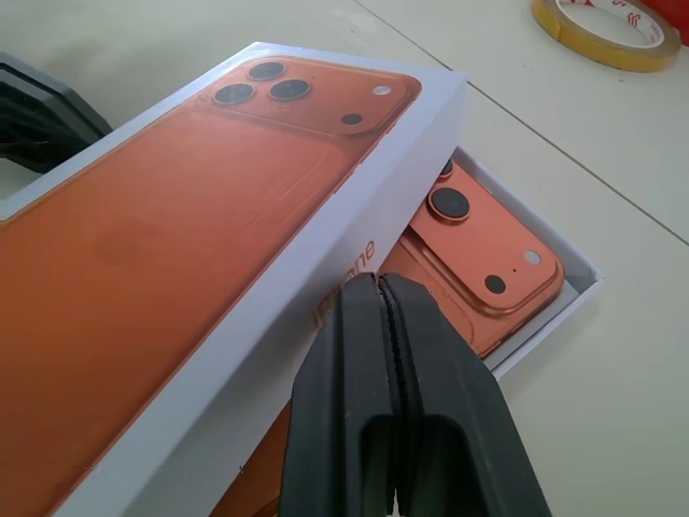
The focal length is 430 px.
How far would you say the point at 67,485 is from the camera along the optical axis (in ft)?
0.224

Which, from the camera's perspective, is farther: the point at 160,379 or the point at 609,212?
the point at 609,212

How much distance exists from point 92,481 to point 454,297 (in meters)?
0.105

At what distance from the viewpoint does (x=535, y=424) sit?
13.1cm

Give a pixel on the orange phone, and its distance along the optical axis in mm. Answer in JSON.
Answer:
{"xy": [475, 252], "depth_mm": 143}

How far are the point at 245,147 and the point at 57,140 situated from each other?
0.264ft

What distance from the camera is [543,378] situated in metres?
0.140

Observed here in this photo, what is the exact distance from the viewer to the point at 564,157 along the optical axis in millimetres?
219

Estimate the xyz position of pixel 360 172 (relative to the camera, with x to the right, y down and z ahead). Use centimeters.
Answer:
(0.6, -2.2, 11.1)

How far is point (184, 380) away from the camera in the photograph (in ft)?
0.255

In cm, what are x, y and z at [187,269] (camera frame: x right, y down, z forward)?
(-3.4, 0.3, 9.6)

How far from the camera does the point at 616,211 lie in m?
0.199

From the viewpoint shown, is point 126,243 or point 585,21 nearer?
point 126,243

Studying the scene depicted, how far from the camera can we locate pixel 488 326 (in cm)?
13.3

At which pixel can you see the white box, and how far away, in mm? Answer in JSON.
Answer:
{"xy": [575, 282], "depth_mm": 162}

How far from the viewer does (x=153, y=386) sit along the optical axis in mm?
78

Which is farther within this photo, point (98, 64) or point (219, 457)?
point (98, 64)

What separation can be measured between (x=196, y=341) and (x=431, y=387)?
46 millimetres

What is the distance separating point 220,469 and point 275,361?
2.4 centimetres
